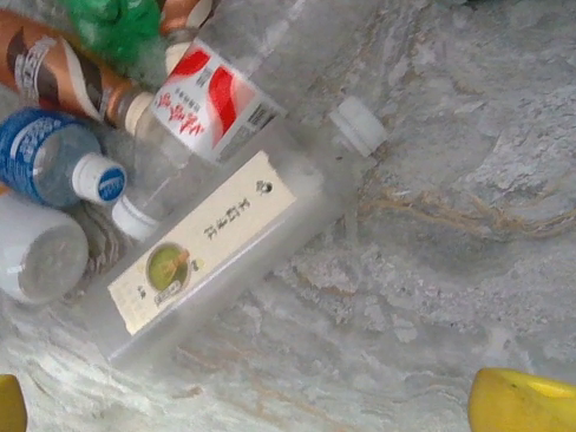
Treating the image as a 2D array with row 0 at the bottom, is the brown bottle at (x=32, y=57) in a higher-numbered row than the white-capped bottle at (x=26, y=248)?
yes

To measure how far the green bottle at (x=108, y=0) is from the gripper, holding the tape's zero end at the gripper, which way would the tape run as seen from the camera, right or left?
left

